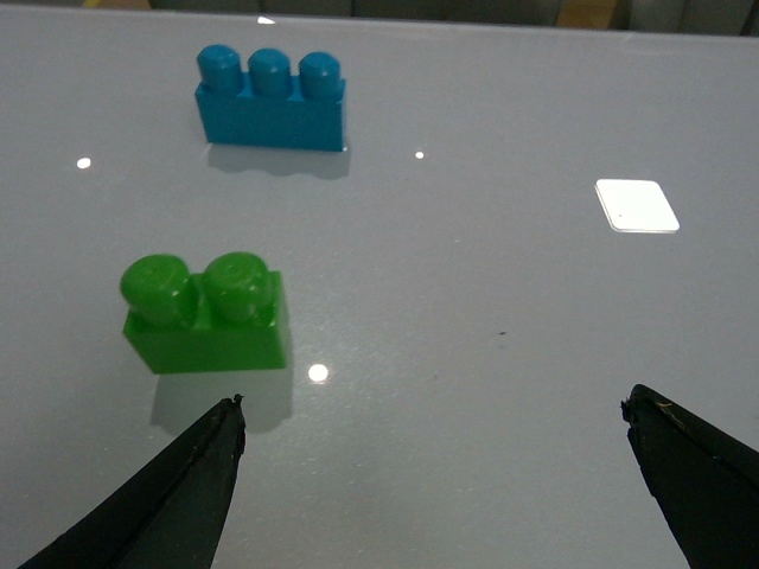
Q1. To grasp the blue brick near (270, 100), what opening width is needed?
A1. 2.5 inches

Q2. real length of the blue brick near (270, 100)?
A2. 3.7 inches

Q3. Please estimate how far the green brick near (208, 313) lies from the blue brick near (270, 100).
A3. 6.7 inches

